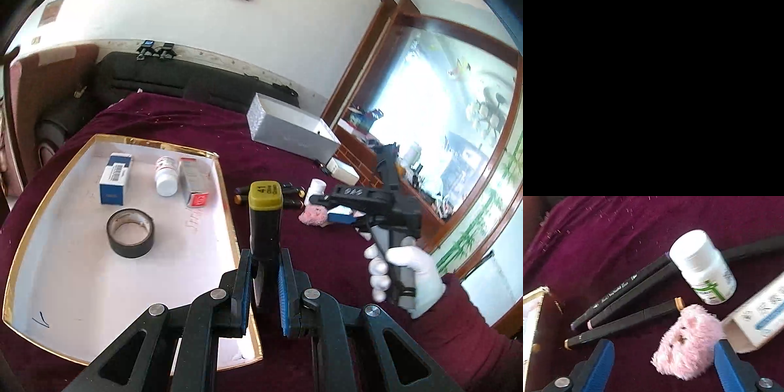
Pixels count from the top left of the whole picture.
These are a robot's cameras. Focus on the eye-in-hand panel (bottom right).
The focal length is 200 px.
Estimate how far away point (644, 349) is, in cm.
17.5
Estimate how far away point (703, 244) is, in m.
0.126
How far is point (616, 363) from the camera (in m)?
0.182
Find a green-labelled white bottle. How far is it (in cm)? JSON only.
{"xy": [704, 268], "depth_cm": 13.4}
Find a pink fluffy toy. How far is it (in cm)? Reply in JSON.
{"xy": [688, 342], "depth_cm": 12.4}
